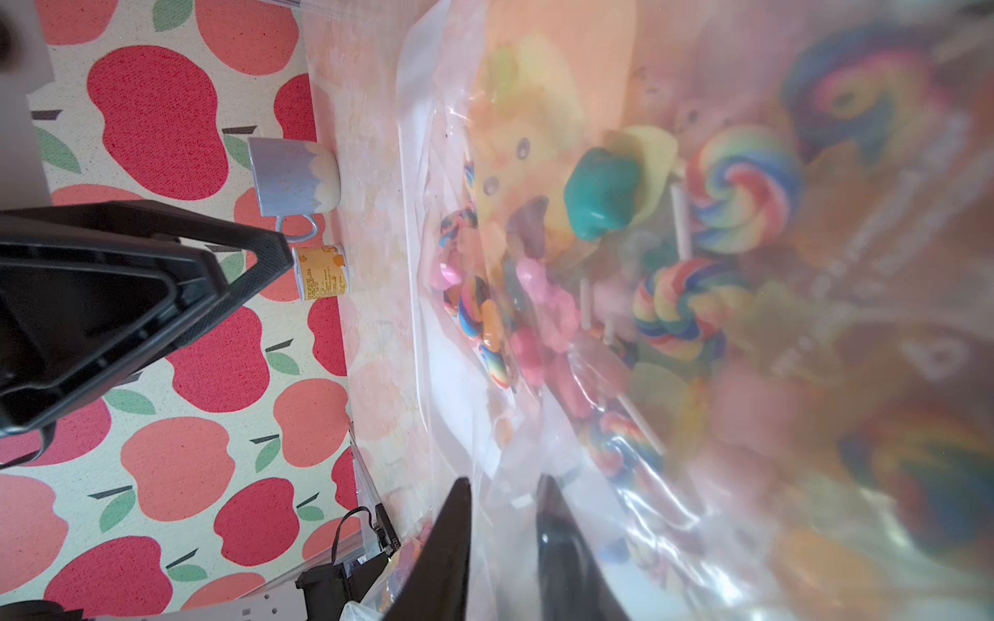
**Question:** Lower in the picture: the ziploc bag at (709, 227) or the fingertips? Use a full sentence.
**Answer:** The fingertips are lower in the picture.

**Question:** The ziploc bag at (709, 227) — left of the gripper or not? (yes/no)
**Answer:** No.

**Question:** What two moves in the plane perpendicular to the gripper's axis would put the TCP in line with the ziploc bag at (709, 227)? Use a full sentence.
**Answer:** The in-plane displacement from the gripper axis to the ziploc bag at (709, 227) amounts to 5.1 cm to the right and 6.4 cm up.

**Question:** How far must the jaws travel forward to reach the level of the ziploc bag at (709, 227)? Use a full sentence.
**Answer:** The fingertips would draw level with the ziploc bag at (709, 227) after a forward move of 2.2 cm.

